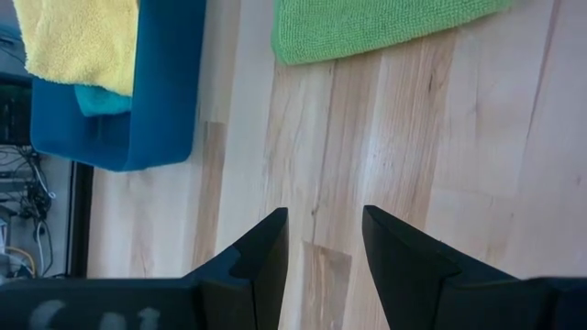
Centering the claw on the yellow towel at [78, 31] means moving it 22.4 centimetres to the left and 8.3 centimetres up.
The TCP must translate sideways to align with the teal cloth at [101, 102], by 22.7 centimetres to the left.
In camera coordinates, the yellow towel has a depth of 28.7 centimetres.
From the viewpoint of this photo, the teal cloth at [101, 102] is 32.6 centimetres away.
